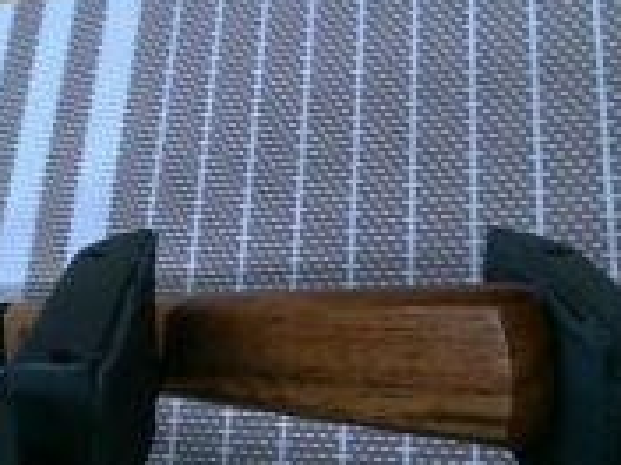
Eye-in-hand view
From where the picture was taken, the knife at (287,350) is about 0.095 metres away.
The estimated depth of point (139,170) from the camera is 0.191 metres.
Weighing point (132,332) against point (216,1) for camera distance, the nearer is point (132,332).
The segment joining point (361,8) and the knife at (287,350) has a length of 0.115 metres.
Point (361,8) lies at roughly 0.186 metres from the camera.
